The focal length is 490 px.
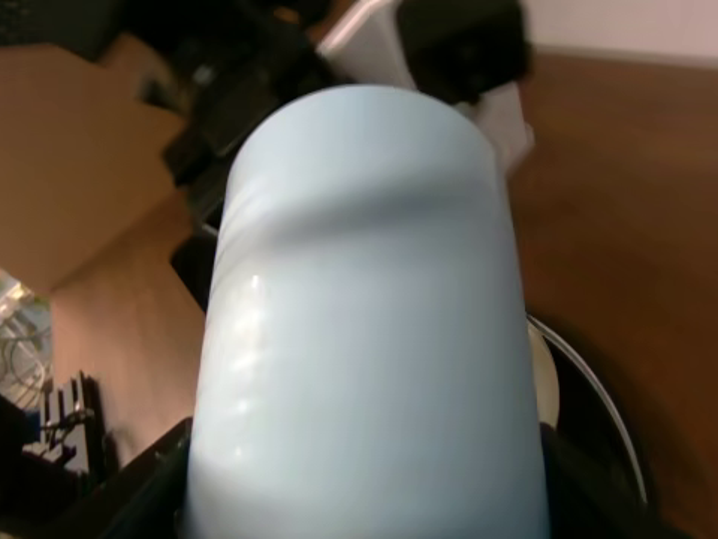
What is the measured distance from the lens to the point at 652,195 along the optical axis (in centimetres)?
42.9

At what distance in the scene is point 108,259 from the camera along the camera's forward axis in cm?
85.6

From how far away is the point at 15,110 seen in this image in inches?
28.99

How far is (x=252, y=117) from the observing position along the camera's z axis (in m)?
0.164

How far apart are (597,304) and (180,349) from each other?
456mm

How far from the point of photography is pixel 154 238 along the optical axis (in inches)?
32.56

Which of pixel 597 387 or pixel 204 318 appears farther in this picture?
pixel 204 318

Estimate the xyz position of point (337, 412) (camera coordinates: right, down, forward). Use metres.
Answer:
(-0.003, 0.021, 0.073)

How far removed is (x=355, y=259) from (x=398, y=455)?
0.033 m

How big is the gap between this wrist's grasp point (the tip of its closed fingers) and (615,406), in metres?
0.267

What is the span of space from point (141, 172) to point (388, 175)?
88.0cm

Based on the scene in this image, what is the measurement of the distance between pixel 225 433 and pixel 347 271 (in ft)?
0.109

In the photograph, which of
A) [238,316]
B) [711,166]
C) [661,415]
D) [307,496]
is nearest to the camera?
[307,496]

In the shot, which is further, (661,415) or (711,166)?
(711,166)

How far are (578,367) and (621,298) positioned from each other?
8.2 centimetres

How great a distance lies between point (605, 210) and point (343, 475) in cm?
44.4

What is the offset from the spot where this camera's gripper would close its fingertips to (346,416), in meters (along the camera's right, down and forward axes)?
(-0.003, -0.012, -0.022)

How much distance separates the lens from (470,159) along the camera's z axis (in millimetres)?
103

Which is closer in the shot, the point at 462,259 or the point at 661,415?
the point at 462,259

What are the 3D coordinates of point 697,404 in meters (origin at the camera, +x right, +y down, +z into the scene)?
(0.215, 0.086, 0.302)

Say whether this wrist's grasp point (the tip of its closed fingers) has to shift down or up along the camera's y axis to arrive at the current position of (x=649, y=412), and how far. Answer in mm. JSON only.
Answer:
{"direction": "down", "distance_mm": 59}

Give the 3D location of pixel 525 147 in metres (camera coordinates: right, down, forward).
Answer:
(0.188, -0.137, 0.542)

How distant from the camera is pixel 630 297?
373 mm

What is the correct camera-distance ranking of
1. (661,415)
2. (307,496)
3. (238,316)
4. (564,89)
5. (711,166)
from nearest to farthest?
(307,496)
(238,316)
(661,415)
(711,166)
(564,89)

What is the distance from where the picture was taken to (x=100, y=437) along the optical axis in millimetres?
538

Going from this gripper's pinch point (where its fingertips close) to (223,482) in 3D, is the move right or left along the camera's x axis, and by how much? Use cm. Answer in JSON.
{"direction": "left", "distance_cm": 2.2}

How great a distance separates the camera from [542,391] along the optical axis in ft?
1.098
